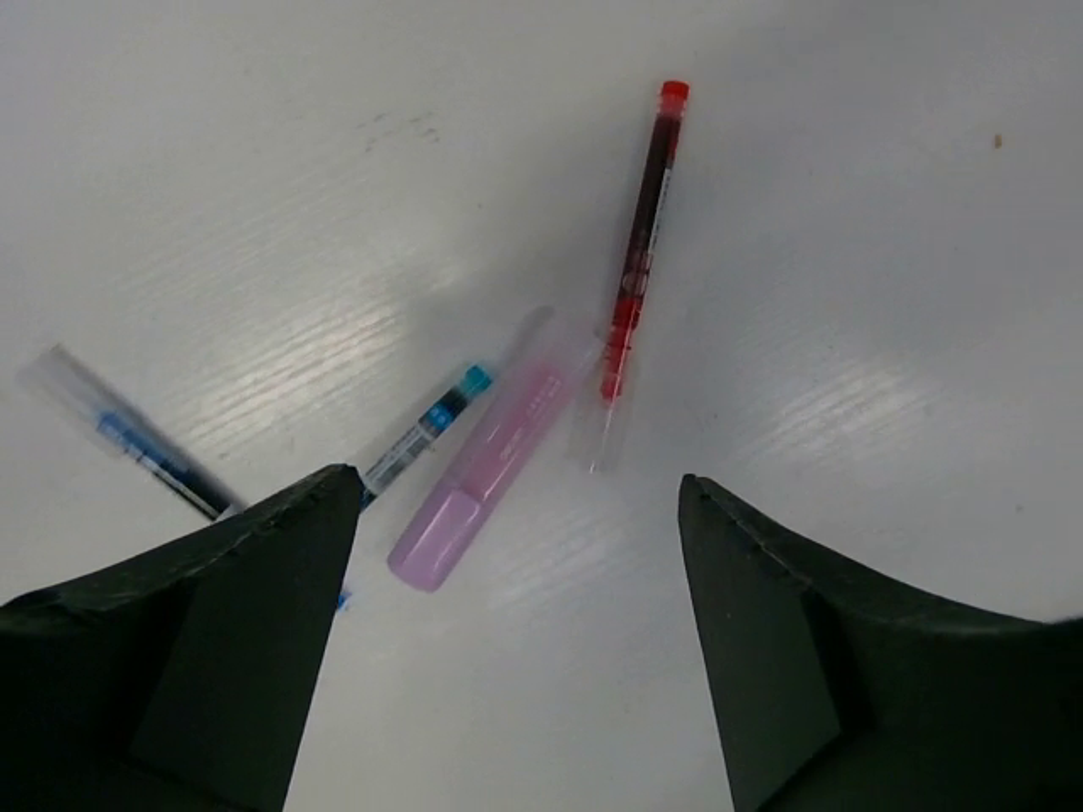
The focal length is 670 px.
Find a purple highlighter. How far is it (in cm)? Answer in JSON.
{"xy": [538, 384], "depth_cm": 25.0}
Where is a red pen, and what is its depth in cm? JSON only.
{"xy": [674, 92], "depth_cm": 22.6}
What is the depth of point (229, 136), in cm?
22.4
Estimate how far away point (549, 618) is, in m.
0.27
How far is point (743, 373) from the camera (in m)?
0.26
